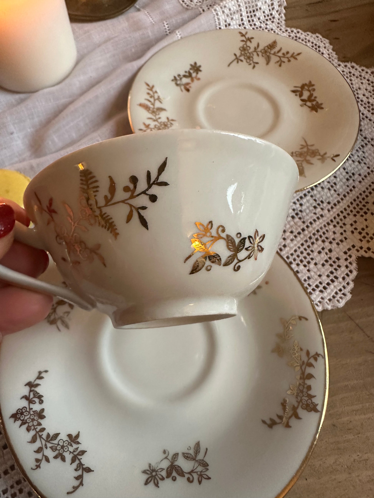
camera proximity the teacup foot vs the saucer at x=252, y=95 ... the teacup foot
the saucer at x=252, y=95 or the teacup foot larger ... the saucer
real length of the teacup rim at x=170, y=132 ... 8.4 cm
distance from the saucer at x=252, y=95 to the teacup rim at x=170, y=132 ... 18.7 cm
